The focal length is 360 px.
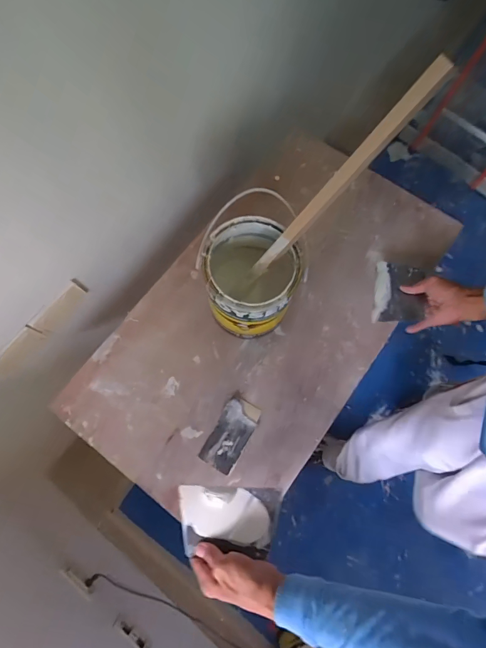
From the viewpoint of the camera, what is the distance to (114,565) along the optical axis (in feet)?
3.580

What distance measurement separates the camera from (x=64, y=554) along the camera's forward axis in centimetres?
99.7

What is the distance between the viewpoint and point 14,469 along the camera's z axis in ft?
3.424

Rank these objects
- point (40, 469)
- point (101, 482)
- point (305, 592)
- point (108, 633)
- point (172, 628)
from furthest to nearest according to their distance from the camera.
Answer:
1. point (101, 482)
2. point (40, 469)
3. point (172, 628)
4. point (108, 633)
5. point (305, 592)

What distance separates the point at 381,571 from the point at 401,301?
3.377 ft

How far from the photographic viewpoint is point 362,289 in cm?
78.7

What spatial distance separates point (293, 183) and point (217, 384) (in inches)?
20.01

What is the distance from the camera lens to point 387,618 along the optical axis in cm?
37.8

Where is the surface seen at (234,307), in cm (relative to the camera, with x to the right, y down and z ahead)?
(-1.3, -2.6, 56.4)

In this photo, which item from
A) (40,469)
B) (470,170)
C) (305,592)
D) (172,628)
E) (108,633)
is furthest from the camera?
(470,170)

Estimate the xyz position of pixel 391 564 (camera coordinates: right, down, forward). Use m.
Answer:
(0.505, 0.818, 1.219)

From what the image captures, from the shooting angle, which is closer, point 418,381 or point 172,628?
point 172,628

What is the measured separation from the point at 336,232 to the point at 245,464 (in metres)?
0.533

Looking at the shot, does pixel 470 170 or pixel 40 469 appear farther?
pixel 470 170

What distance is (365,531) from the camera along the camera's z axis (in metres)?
1.254

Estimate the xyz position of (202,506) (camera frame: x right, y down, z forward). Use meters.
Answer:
(-0.058, 0.260, 0.513)

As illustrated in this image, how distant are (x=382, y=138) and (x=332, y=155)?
487 millimetres

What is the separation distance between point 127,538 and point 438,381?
1253mm

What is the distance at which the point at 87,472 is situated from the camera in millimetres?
1237

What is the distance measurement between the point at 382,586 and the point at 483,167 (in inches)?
66.46

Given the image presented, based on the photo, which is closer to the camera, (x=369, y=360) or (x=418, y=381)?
(x=369, y=360)

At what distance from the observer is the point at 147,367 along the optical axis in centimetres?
74.4

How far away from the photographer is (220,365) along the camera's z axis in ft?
2.417
